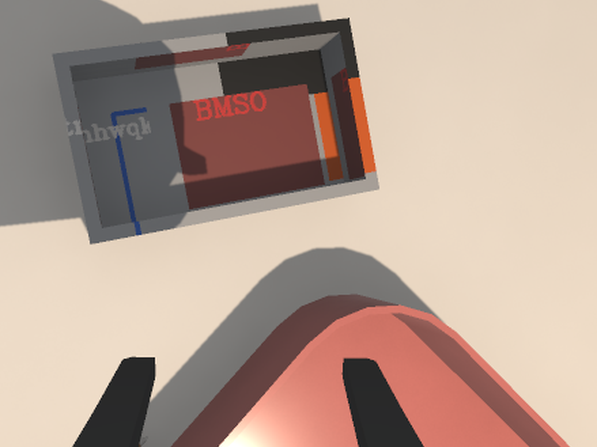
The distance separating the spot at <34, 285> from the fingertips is 0.11 metres.
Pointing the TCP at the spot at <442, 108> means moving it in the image up.
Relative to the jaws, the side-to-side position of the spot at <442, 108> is 0.08 metres right.
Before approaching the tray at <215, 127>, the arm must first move 0.01 metres left and 0.03 metres up.
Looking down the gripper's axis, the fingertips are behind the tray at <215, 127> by 0.11 metres.
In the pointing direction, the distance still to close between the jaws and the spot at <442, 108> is 0.14 metres.
